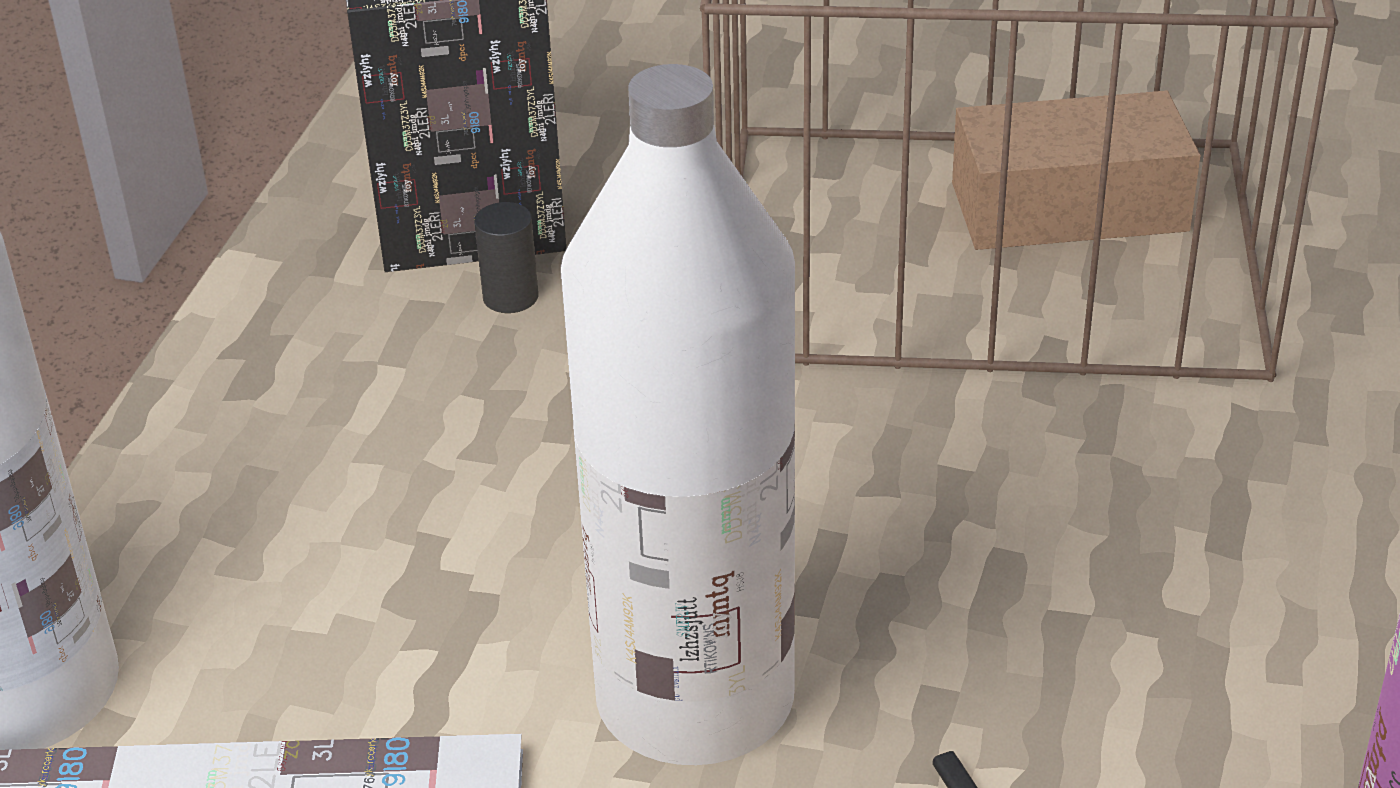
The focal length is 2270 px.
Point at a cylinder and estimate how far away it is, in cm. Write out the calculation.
Position in the image: (506, 257)
Endpoints: (501, 202), (511, 312)
Apparent size = sqrt((511 - 501)**2 + (312 - 202)**2) = 110 px
Real size ~ 5.9 cm
Depth = focal length * real size / apparent size = 2270 * 5.9 / 110 = 121.8 cm
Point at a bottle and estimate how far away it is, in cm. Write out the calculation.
Position in the image: (684, 436)
Endpoints: (573, 414), (794, 414)
Apparent size = 794 - 573 = 221 px
Real size ~ 8.5 cm
Depth = focal length * real size / apparent size = 2270 * 8.5 / 221 = 87.3 cm
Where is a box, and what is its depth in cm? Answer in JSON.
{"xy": [1072, 169], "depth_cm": 121.8}
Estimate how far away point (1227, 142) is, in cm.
131.2
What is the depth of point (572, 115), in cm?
136.2
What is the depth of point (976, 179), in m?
1.224
